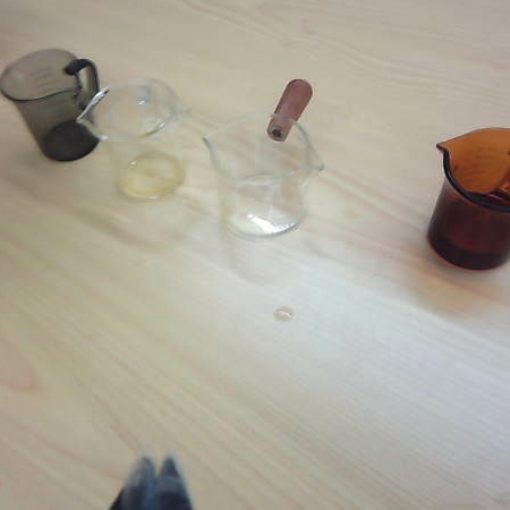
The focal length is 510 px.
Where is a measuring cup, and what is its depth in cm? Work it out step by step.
Pixel: (264, 172)
Opposite edges: (219, 186), (321, 161)
Span in the image = √((321 - 219)² + (186 - 161)²) = 105 px
Real span ≈ 7.4 cm
Depth = focal length × real span / span in the image = 510 × 7.4 / 105 = 35.9 cm
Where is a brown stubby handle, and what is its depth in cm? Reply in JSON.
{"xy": [295, 99], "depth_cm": 34.0}
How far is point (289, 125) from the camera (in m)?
0.334
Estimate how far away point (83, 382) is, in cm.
30.0
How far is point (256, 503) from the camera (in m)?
0.252
